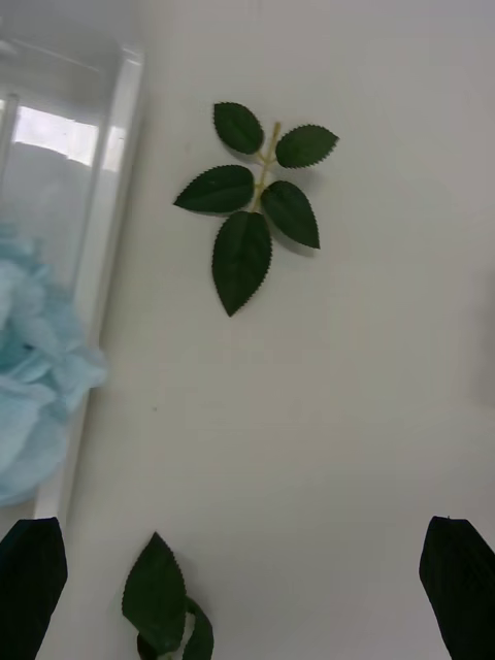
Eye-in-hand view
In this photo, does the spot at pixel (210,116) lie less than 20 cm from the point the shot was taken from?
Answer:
no
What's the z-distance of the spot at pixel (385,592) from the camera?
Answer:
The depth is 34.9 cm.
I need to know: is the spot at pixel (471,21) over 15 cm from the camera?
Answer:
yes
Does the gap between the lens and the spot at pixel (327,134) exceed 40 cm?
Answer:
no
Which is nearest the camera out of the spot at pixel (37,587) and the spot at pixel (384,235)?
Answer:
The nearer one is the spot at pixel (37,587).
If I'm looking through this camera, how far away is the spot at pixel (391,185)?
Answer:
Depth: 34.6 cm.
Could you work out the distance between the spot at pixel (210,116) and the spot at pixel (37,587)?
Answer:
They're about 29.7 cm apart.
